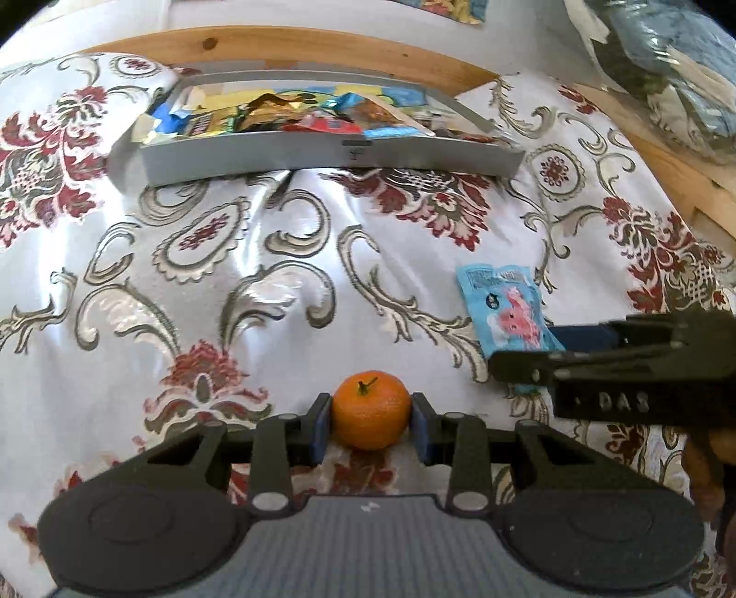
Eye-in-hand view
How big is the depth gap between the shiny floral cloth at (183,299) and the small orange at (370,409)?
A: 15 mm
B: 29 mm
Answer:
B
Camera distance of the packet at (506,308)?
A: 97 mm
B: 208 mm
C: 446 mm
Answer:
B
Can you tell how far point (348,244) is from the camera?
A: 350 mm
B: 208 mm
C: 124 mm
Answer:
B
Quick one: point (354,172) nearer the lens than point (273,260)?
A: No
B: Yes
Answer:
A
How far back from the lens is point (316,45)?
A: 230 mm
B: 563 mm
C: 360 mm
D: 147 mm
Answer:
C
